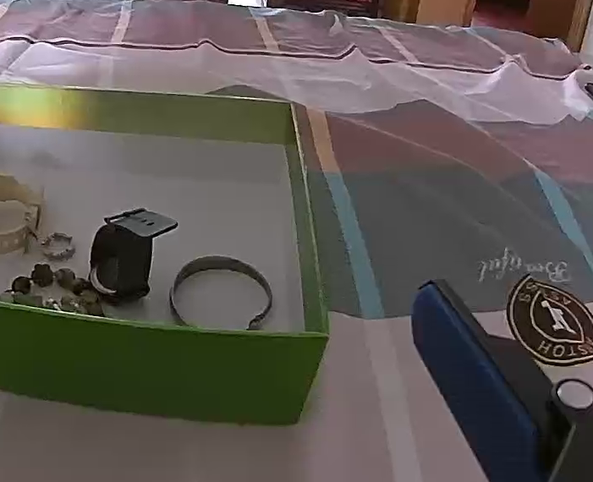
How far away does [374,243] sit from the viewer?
0.368m

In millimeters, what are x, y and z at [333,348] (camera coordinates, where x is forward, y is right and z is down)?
(292, 22, 61)

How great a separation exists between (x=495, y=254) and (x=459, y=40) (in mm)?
529

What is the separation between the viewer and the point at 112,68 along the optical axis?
528 mm

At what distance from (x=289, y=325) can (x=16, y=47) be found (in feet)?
1.663

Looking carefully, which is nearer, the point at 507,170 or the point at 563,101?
the point at 507,170

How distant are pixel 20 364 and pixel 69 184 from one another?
18.6cm

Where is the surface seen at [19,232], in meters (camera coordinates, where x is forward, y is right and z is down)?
(0.289, -0.169, -0.001)

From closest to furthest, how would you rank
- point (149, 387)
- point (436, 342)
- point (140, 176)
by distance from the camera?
point (436, 342), point (149, 387), point (140, 176)

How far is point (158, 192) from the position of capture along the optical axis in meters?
0.370

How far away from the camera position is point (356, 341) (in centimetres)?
29.9

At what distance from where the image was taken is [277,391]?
227 mm

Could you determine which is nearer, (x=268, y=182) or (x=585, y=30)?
(x=268, y=182)

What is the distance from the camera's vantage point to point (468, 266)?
361 mm

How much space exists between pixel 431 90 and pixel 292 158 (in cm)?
33.0

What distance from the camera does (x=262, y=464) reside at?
23.2cm

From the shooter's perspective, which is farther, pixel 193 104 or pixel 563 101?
pixel 563 101

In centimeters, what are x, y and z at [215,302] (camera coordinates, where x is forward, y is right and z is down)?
(30.3, -4.6, 3.6)

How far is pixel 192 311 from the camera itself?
0.294m

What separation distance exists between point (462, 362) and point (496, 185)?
37.3 centimetres

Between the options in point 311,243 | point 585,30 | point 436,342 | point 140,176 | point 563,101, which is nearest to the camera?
point 436,342

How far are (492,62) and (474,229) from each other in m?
0.437

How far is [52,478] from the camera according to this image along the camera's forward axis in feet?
0.666
